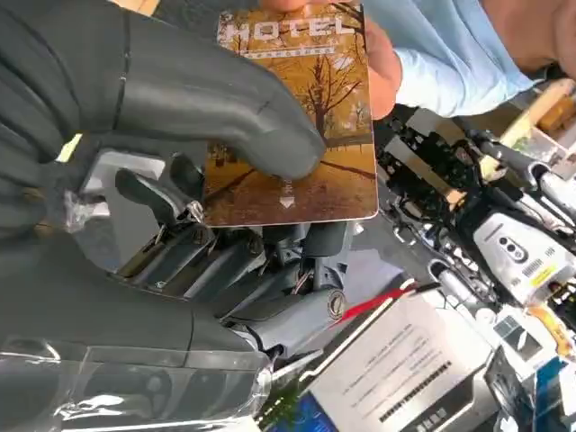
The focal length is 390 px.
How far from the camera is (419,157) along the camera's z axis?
1973 mm

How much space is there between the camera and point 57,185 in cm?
152.7

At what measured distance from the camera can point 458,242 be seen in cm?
175.0

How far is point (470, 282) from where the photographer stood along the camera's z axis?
1.755 meters

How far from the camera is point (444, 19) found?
0.641 metres

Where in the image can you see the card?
(341, 112)

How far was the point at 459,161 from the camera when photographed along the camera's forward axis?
5.920 ft

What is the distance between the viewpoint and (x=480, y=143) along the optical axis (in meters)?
1.741
